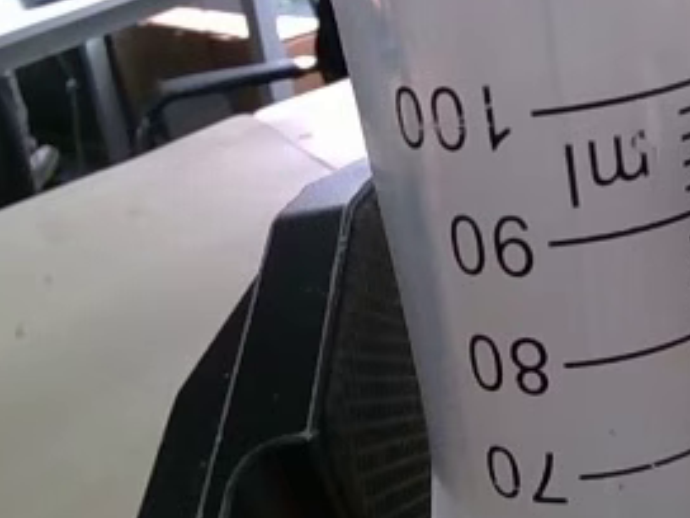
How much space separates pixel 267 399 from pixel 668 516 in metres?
0.037

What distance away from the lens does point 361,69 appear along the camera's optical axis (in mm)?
77

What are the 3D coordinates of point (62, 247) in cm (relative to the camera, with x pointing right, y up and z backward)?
(-12.1, 0.6, -45.5)

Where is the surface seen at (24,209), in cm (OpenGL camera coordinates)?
(-15.0, 2.5, -49.6)

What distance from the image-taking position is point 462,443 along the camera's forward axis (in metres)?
0.084

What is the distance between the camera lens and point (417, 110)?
0.074 metres

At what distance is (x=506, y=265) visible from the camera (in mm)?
74

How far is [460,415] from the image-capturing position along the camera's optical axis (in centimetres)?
8.3

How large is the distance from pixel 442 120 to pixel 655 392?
0.027 metres

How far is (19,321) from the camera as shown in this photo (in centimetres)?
40.7

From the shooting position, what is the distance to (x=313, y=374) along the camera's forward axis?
67 mm

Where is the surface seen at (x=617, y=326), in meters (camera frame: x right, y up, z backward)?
(0.020, -0.005, -0.075)

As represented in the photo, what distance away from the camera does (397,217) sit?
3.12 inches

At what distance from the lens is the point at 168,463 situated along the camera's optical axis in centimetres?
6.7
